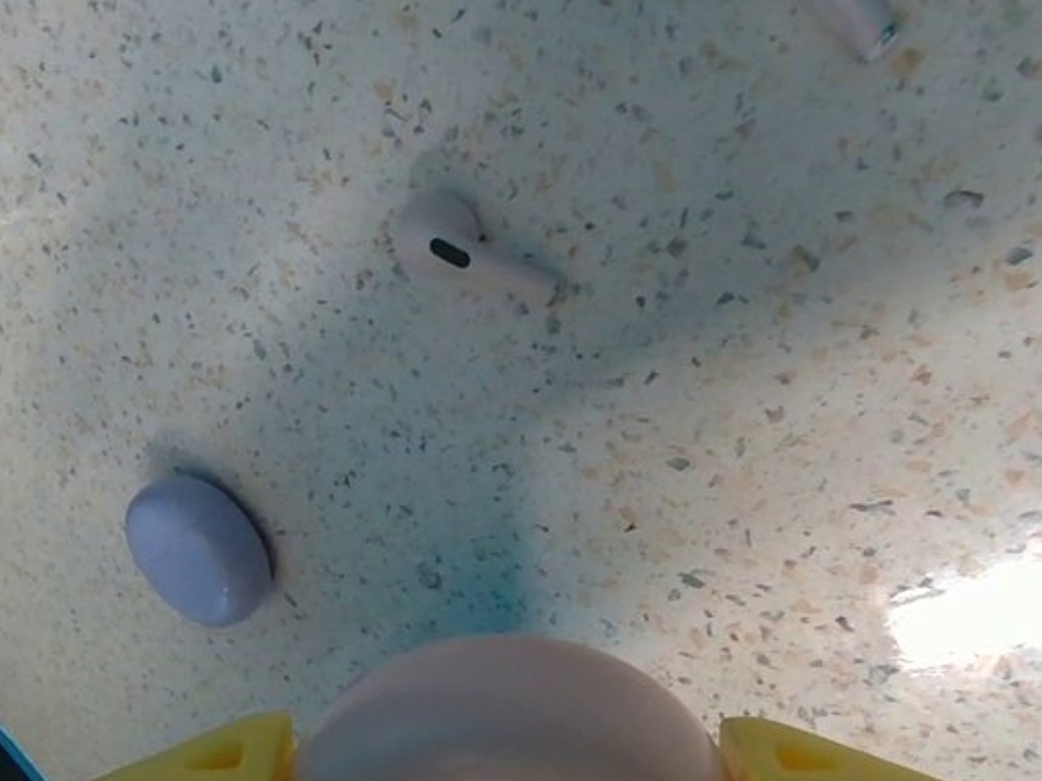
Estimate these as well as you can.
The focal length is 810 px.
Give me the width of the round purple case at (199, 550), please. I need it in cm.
To fit around the round purple case at (199, 550), the fingers should spread 5 centimetres.

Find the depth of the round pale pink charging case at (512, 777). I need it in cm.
The depth at the round pale pink charging case at (512, 777) is 7 centimetres.

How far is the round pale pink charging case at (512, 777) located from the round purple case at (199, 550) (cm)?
The round pale pink charging case at (512, 777) and the round purple case at (199, 550) sit about 18 centimetres from each other.

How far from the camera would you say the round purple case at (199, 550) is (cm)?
The camera sees the round purple case at (199, 550) at a depth of 23 centimetres.

